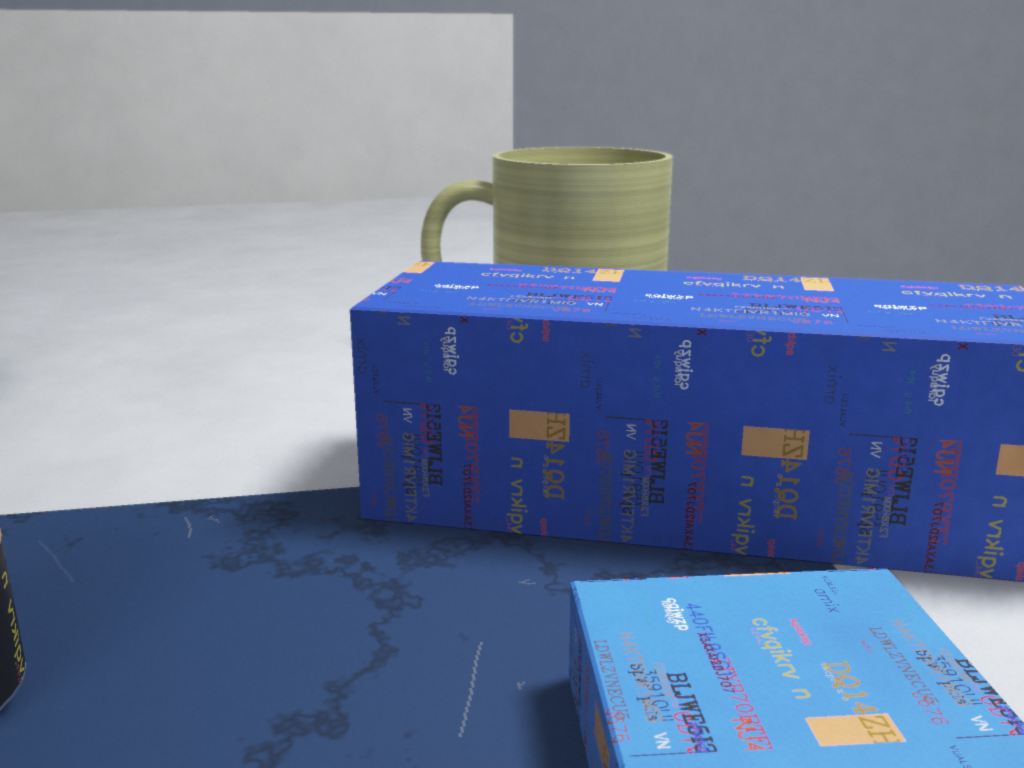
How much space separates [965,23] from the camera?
264.5 centimetres

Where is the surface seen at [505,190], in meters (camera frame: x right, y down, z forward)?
(-0.003, -0.087, 0.439)

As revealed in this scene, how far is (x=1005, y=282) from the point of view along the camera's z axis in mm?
2838

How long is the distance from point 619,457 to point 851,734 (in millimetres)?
127

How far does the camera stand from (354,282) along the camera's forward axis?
0.651 metres

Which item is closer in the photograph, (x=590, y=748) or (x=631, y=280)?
(x=590, y=748)

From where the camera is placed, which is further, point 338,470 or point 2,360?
point 2,360

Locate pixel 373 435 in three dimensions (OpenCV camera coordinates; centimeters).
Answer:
(-4.4, 1.6, 30.8)

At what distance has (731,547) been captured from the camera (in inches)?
11.65

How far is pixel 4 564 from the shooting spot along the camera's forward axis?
22.4 cm

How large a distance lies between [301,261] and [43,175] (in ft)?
1.261

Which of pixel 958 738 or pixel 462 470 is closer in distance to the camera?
pixel 958 738

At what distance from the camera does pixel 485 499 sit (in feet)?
1.009

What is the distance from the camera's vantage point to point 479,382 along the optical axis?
295 mm

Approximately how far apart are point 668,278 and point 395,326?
9.9cm

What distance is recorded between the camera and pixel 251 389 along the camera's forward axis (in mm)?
444

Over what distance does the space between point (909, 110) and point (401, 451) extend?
280.4 centimetres
